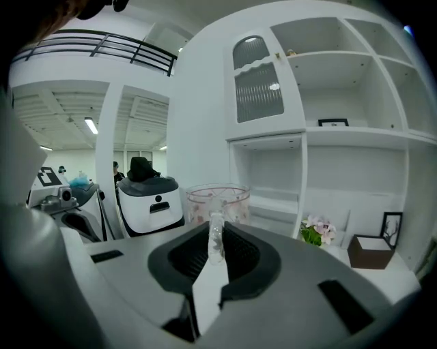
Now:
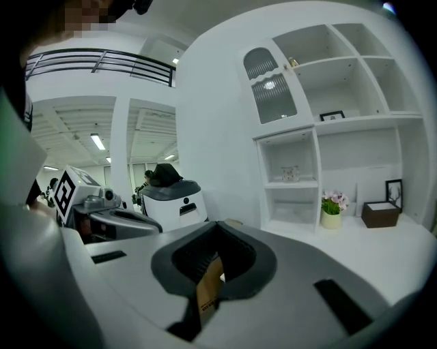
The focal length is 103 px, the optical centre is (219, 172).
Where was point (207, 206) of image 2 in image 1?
[184, 205]
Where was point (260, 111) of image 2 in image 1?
[239, 107]
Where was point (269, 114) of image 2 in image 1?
[250, 112]
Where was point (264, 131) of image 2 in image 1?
[241, 132]
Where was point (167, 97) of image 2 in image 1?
[162, 86]
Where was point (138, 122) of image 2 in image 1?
[132, 109]
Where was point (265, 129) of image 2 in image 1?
[243, 129]
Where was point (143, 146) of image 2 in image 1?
[137, 134]
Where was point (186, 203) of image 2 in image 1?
[157, 201]
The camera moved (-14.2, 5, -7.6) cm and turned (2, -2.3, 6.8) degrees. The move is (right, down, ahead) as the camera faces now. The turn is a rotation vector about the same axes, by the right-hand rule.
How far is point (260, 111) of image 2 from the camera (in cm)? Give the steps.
Same point in image 1: (239, 107)
Lens distortion: too large to triangulate
Estimated depth ≈ 46.3 cm
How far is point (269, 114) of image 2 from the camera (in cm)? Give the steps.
Same point in image 1: (250, 112)
Lens distortion: too large to triangulate
Estimated depth ≈ 43.7 cm
